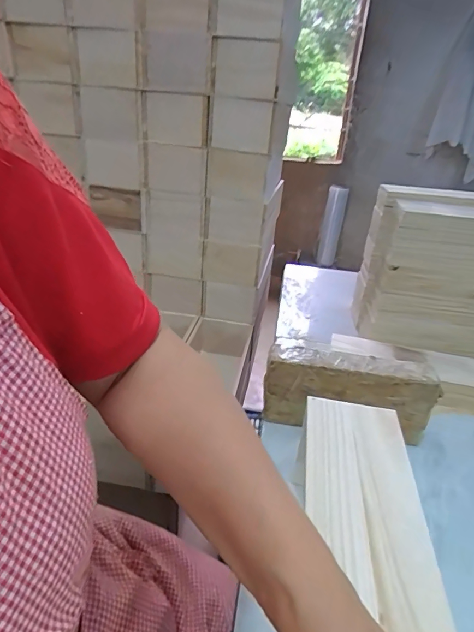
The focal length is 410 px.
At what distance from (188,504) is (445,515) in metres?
0.341

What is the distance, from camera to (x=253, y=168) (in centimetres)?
78.1

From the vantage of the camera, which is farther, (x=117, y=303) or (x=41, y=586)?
(x=117, y=303)

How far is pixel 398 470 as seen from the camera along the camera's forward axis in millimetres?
336

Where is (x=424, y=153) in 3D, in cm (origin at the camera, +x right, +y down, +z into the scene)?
(108.3, -94.1, 235.9)

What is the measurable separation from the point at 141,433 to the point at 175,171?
660mm

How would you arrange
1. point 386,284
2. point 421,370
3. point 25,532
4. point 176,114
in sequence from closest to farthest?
point 25,532 → point 421,370 → point 386,284 → point 176,114

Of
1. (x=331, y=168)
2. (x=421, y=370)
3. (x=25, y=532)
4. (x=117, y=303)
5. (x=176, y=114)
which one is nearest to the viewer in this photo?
(x=25, y=532)

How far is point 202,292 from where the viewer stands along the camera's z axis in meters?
0.927

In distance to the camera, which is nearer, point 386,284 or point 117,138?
point 386,284

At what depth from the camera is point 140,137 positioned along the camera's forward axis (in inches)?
31.43

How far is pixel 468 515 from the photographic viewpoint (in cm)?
44.5

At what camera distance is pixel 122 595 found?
1.125ft

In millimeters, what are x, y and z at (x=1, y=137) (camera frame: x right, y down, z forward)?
(-109, -83, 188)

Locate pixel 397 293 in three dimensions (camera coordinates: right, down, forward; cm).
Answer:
(27.1, -3.7, 69.0)

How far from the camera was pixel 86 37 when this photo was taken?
0.717 meters

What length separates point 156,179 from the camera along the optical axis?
0.835 meters

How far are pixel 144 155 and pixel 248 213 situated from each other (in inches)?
9.40

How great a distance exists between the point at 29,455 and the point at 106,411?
0.112 m

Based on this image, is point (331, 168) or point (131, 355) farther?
point (331, 168)

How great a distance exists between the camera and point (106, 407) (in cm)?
28.7

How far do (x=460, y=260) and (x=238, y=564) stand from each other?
60.1cm

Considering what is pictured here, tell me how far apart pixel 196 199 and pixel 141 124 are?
0.173m
